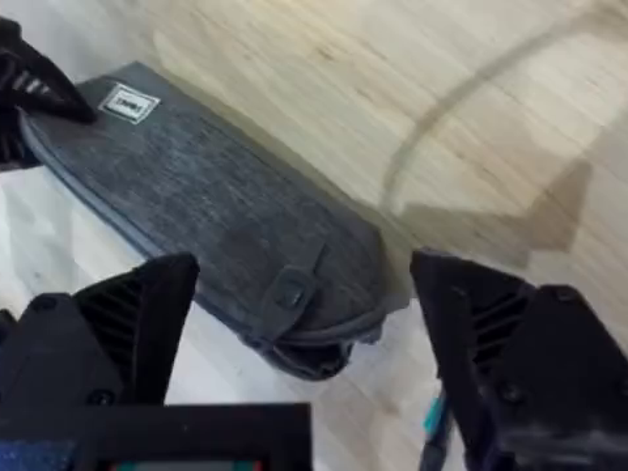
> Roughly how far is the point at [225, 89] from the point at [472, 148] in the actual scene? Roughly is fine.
The distance is about 15cm.
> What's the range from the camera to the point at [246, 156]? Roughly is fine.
Roughly 25cm from the viewpoint.
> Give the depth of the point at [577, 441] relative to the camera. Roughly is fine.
Approximately 10cm.
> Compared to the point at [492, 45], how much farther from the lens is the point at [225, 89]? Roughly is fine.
Approximately 8cm.
